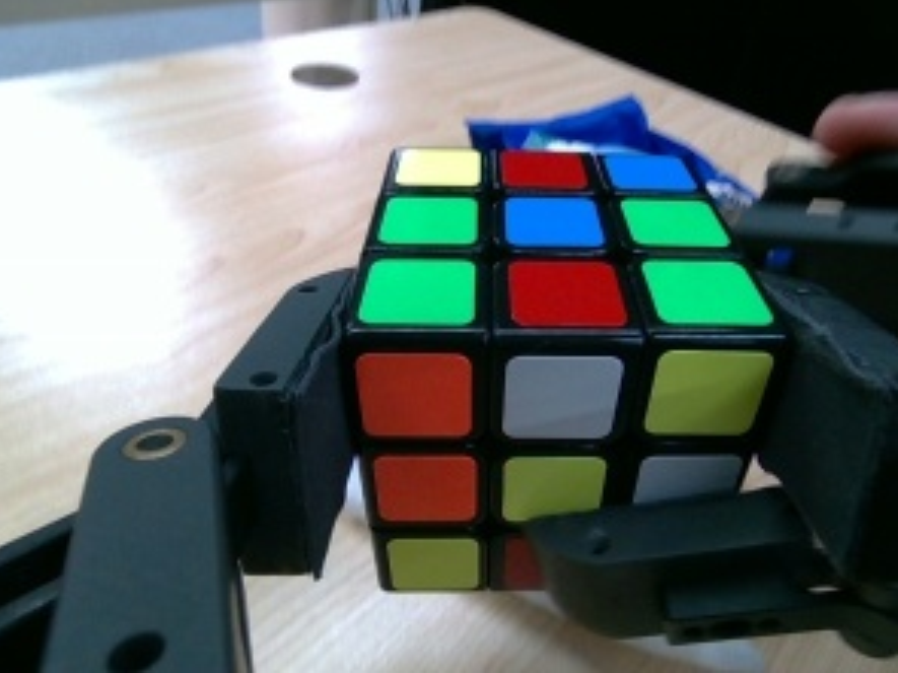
### The cube width, in metres?
0.053

### How far away from the viewer does the cube sit, in metres?
0.081

